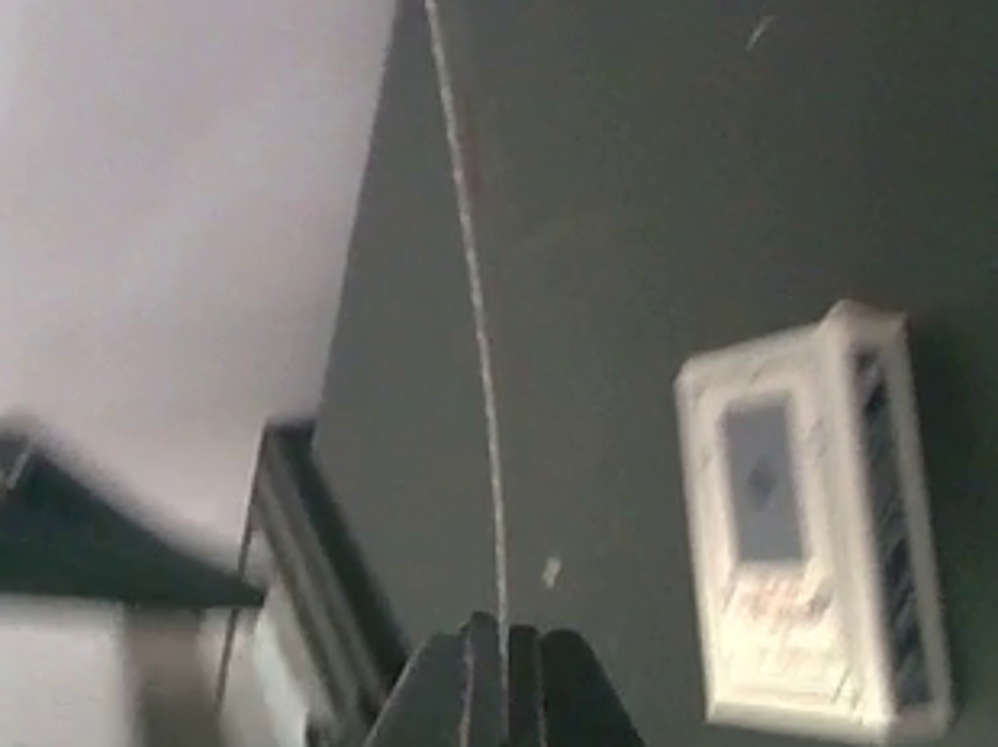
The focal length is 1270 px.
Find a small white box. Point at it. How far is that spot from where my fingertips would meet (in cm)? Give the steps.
Where the fingertips would meet: pixel (506, 690), depth ≈ 9.6 cm
Small white box: pixel (822, 635), depth ≈ 28.5 cm
Forward = object depth - fingertip depth = 28.5 - 9.6 = 18.9 cm
Right of the fingertips ≈ 7.7 cm
Down from the fingertips ≈ 5.4 cm
Distance = √(forward² + right² + down²) = √(18.9² + 7.7² + 5.4²) = 21.1 cm
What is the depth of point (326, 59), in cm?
68.3
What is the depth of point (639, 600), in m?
0.389
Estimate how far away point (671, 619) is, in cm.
37.2
